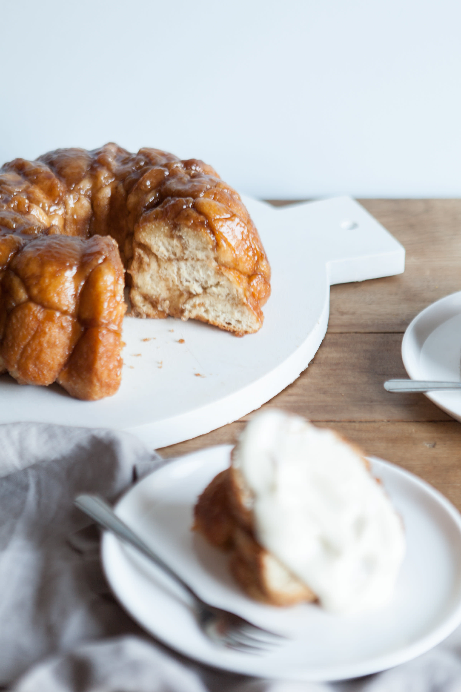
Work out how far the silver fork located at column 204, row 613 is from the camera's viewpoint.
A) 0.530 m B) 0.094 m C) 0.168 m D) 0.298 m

A

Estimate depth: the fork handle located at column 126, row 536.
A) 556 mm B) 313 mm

A

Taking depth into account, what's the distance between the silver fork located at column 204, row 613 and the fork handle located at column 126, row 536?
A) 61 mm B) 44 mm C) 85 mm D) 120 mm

A

